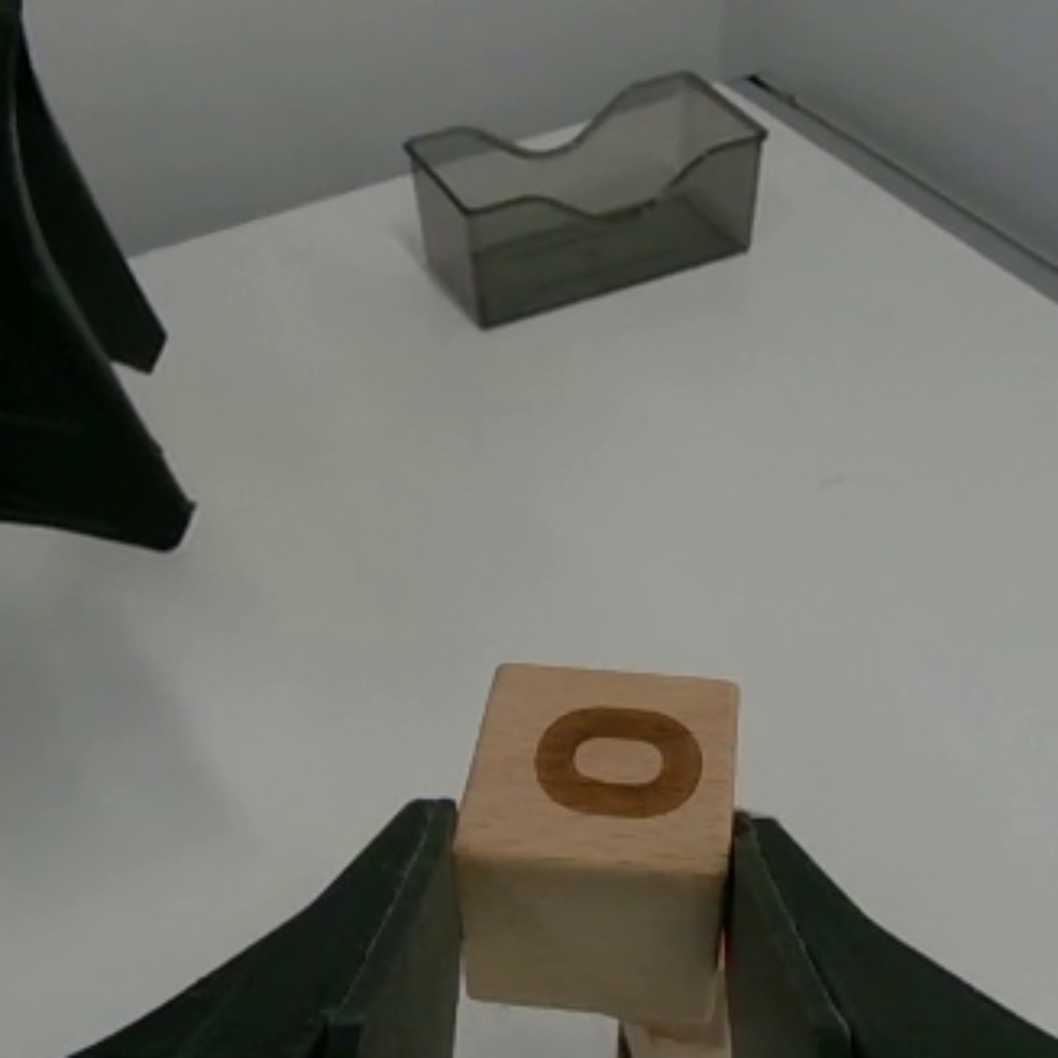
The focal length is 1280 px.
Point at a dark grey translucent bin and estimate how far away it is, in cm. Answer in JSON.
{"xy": [535, 231], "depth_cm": 58.3}
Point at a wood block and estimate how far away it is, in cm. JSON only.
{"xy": [593, 846], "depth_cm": 13.4}
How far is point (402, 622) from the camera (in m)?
0.484
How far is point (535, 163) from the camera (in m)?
0.642
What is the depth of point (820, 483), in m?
0.537
